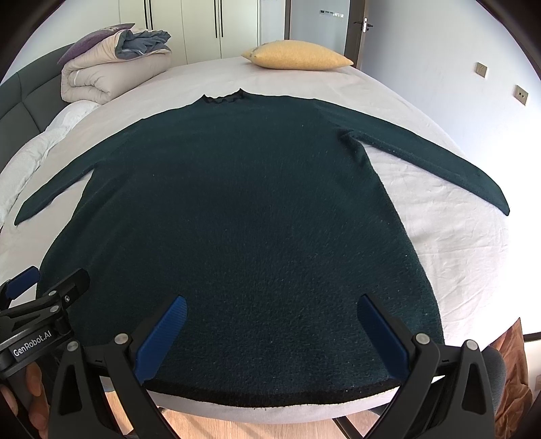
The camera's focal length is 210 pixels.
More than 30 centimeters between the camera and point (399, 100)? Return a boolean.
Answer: True
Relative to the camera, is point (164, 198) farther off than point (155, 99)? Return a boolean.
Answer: False
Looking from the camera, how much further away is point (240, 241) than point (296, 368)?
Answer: 4.8 centimeters.
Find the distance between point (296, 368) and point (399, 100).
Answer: 72.0 centimeters.
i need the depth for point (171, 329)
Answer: 8.2 centimeters.
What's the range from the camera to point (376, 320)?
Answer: 8.3 centimeters.
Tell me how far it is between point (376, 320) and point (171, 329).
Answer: 9.6 centimeters.
